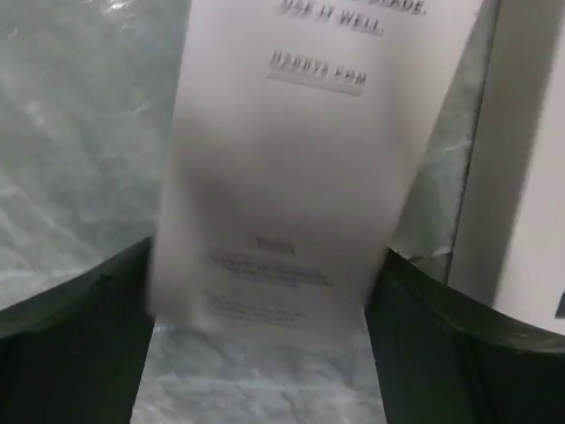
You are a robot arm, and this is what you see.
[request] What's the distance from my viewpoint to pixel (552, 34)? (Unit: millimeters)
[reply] Maybe 94 mm.
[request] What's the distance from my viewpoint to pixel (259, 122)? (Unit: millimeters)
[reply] Maybe 96 mm.
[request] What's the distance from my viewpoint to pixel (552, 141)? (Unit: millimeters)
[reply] Maybe 101 mm.
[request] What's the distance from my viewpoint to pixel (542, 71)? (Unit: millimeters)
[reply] Maybe 98 mm.
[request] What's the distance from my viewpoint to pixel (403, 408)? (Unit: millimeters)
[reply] Maybe 99 mm.
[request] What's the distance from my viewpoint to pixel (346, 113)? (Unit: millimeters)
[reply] Maybe 95 mm.
